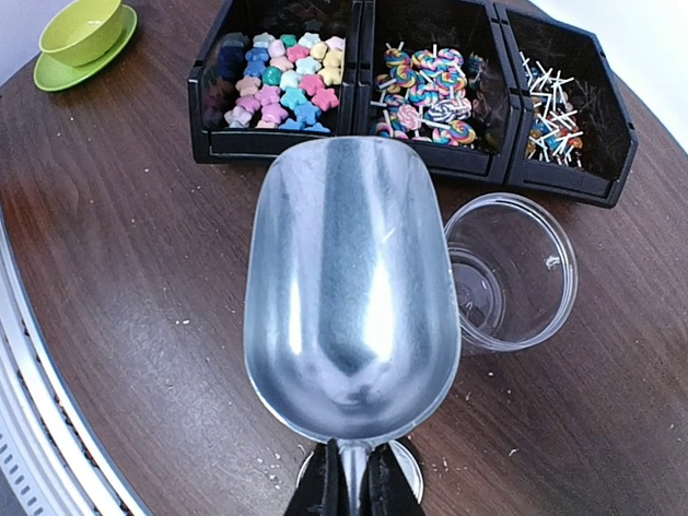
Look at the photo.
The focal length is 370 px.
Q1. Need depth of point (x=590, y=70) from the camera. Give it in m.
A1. 0.283 meters.

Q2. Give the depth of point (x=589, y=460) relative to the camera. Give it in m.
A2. 0.235 meters.

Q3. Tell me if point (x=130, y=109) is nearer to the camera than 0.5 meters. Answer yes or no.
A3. Yes.

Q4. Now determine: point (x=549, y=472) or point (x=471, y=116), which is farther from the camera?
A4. Point (x=471, y=116).

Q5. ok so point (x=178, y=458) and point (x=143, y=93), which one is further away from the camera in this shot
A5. Point (x=143, y=93).

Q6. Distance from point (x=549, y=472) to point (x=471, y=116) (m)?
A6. 0.318 meters.

